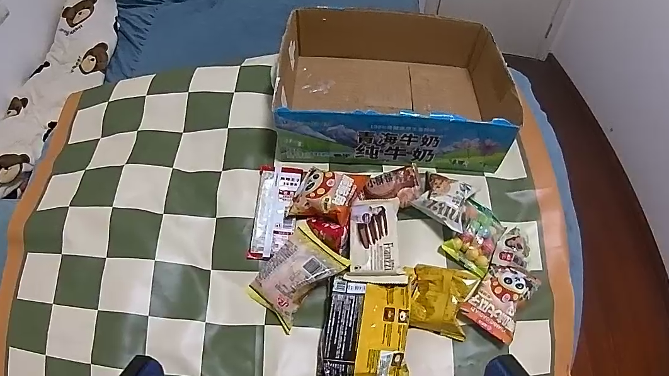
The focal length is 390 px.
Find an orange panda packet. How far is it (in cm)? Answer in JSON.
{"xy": [325, 193], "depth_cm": 48.6}
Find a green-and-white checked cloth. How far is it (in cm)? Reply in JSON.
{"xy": [130, 230], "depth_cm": 48.6}
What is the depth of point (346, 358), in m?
0.427
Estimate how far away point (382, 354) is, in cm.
42.0
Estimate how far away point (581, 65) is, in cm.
171.6
